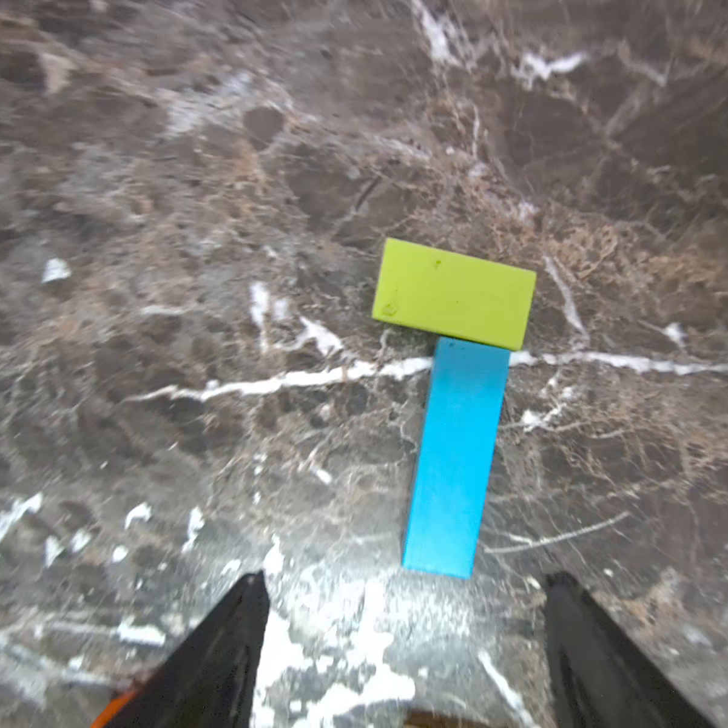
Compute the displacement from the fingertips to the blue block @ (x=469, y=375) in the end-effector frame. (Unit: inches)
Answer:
1.0 in right, 0.5 in up, 3.1 in forward
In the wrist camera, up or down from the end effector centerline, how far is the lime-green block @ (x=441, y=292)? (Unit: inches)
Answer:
1.6 in up
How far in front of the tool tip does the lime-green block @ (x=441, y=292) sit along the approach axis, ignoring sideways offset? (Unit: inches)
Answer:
3.6 in
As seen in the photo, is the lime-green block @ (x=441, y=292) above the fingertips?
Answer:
yes
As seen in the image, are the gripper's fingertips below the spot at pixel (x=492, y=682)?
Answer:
no
